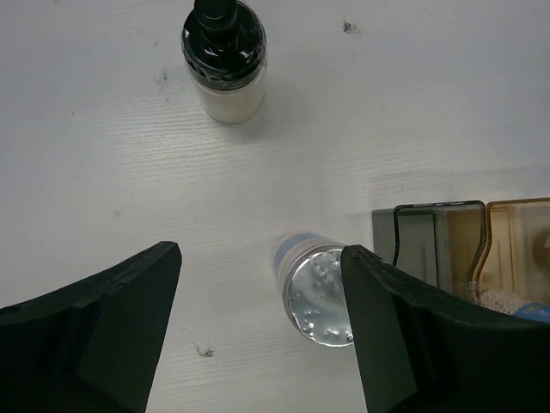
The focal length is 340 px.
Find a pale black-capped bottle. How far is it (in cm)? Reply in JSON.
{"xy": [224, 33], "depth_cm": 20.4}
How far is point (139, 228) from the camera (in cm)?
32.3
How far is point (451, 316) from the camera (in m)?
0.069
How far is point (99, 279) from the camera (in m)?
0.097
